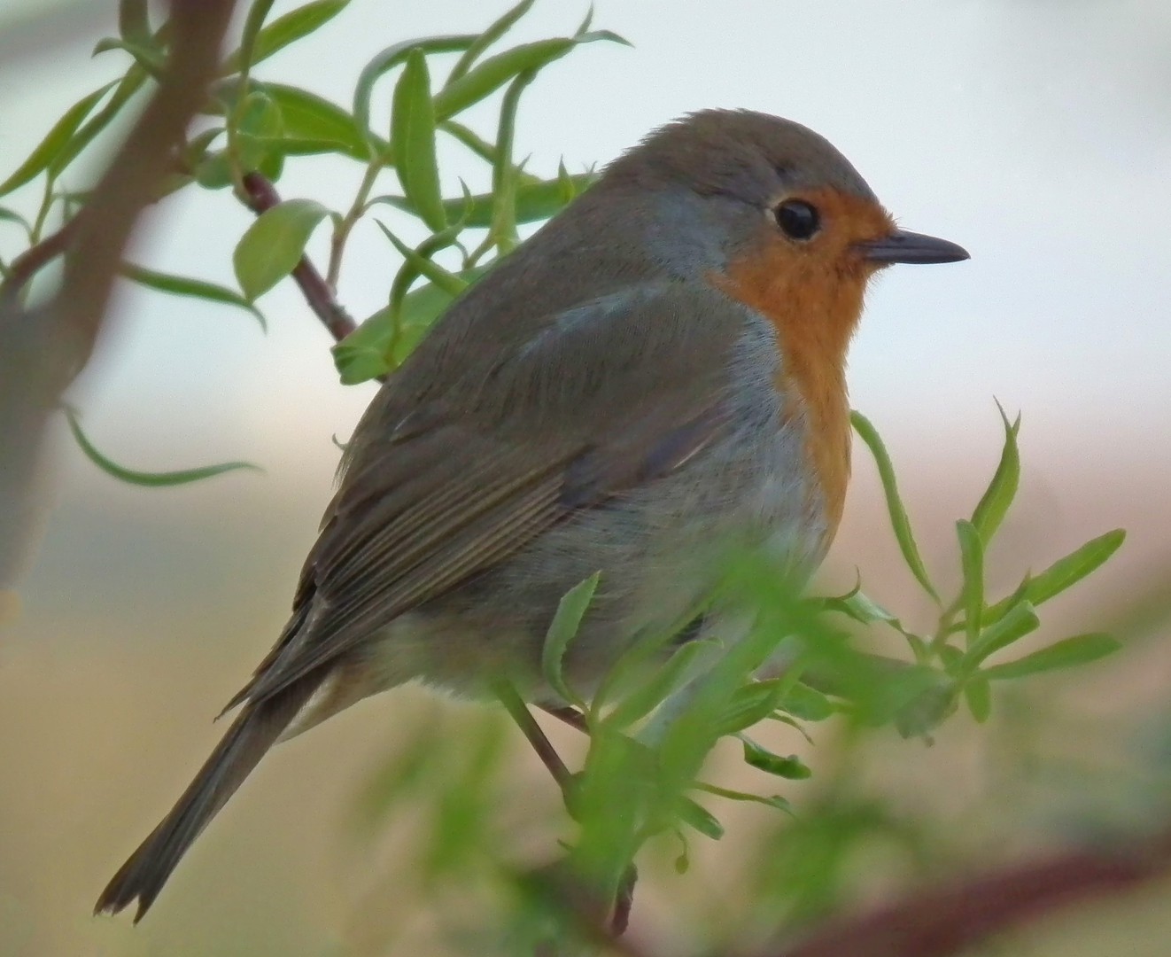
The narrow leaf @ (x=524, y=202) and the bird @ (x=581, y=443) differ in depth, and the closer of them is the narrow leaf.
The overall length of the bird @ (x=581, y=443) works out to 140 mm.
